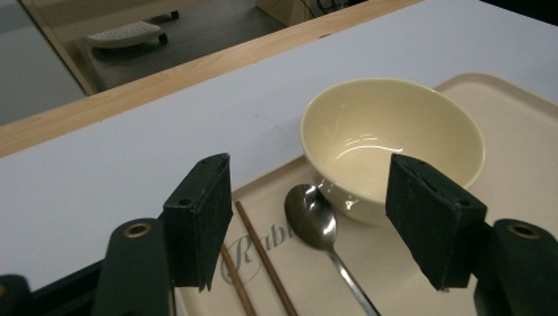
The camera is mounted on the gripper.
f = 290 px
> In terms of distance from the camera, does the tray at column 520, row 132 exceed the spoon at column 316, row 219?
Yep
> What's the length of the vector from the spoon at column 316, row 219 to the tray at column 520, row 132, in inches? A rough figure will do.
9
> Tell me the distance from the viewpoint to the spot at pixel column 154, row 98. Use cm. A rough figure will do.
38
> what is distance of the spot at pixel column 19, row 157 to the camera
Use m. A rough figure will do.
0.29
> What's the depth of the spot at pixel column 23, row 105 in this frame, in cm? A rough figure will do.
112
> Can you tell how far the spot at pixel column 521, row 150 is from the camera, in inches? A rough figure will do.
10
